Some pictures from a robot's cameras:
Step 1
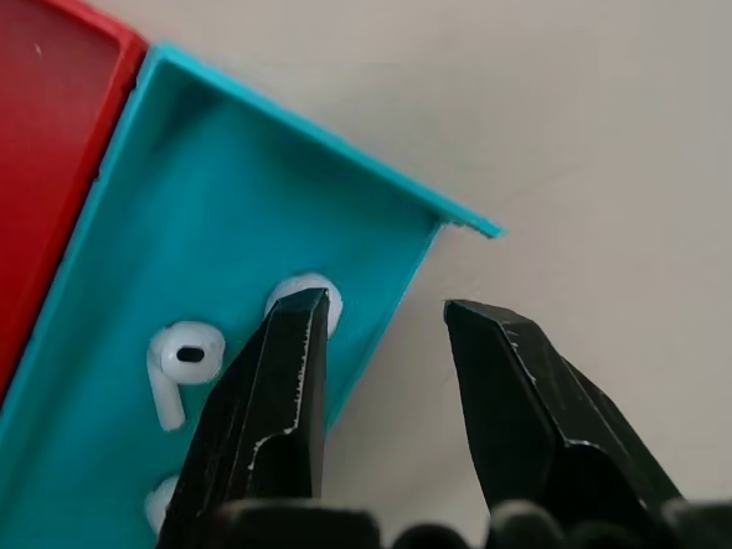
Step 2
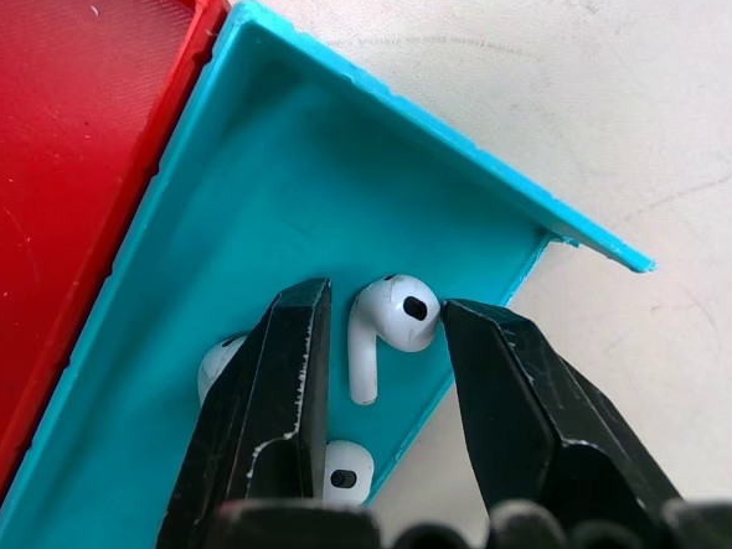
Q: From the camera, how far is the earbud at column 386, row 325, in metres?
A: 0.096 meters
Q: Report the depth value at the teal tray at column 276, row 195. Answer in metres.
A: 0.100 meters
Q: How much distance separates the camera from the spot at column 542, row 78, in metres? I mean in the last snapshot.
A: 0.111 meters
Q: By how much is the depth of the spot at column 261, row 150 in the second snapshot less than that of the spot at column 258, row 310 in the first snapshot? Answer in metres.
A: 0.027 meters
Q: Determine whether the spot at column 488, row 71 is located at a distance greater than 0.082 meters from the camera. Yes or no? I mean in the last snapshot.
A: yes
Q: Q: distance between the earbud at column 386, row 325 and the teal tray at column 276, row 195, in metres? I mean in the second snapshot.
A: 0.035 meters
